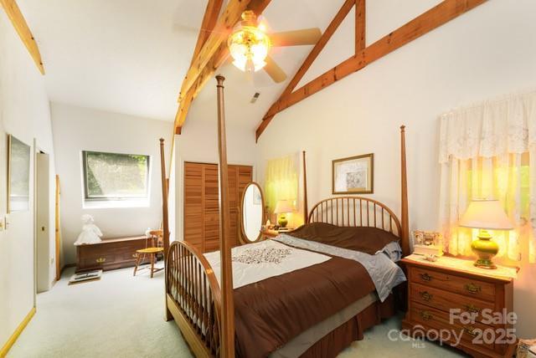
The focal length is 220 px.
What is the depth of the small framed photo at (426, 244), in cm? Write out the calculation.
Edges: (413, 242), (441, 242)
Physical size ≈ 27.9 cm
Apparent size = 441 − 413 = 28 px
Depth = focal length × physical size / apparent size = 220 × 27.9 / 28 = 219.2 cm
